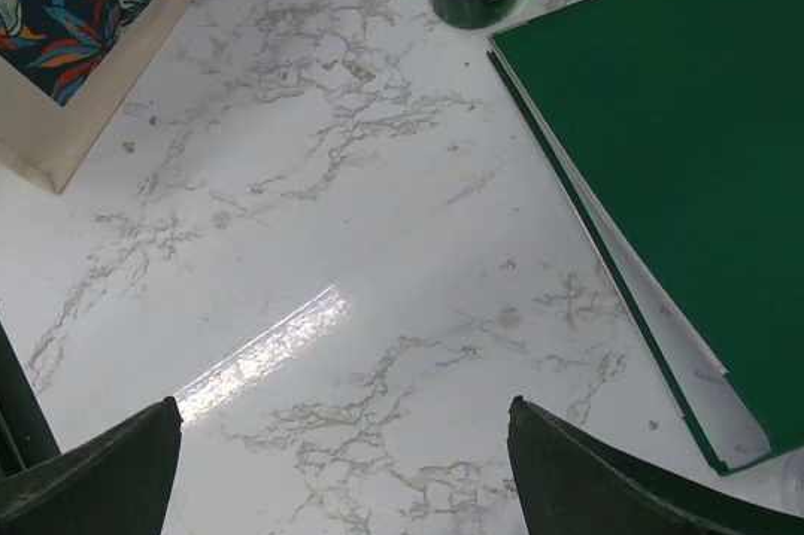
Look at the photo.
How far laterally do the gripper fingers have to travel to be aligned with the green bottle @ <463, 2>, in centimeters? right: 7.4 cm
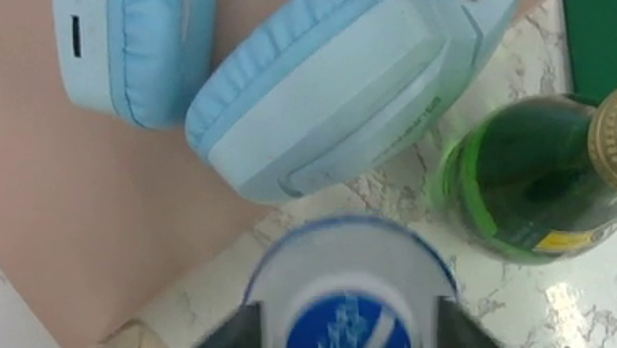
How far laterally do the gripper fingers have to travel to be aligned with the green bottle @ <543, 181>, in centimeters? right: 5.9 cm
